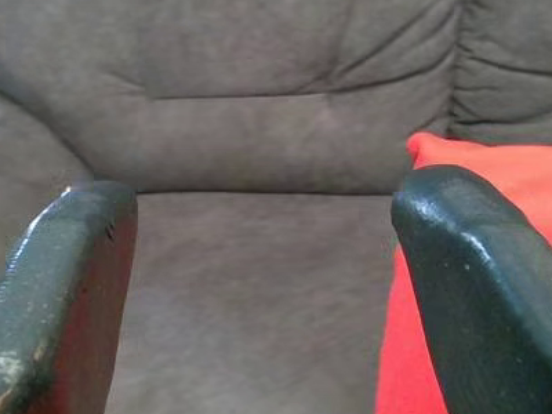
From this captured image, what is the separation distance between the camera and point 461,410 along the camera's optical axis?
80mm

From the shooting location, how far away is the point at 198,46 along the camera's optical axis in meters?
0.650

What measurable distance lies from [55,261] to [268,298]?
47.6cm

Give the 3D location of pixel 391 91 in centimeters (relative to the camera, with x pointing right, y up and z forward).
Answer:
(13.1, 13.3, 64.5)

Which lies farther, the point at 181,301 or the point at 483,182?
the point at 181,301

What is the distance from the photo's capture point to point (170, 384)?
0.469 meters

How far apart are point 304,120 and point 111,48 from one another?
25.6 centimetres

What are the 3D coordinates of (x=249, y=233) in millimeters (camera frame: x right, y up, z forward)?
(-32, -29, 624)

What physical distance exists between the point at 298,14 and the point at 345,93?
0.347ft

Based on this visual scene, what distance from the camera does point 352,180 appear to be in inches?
26.68

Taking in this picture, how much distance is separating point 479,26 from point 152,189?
43.7cm

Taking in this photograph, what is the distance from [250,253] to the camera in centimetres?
59.4

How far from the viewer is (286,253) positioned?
590 mm

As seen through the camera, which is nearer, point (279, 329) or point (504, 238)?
point (504, 238)

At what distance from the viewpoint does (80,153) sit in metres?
0.721

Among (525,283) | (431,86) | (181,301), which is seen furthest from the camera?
(431,86)

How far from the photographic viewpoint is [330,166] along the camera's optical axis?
672 millimetres

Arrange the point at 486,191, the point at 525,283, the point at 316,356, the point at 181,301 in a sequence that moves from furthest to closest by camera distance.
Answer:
1. the point at 181,301
2. the point at 316,356
3. the point at 486,191
4. the point at 525,283

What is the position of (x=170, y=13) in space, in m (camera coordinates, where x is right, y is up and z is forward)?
(-0.127, 0.233, 0.646)

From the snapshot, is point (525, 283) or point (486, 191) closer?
point (525, 283)

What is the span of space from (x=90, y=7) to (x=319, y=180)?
1.166 feet

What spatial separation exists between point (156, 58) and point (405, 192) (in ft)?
2.013

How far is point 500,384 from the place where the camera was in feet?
0.226
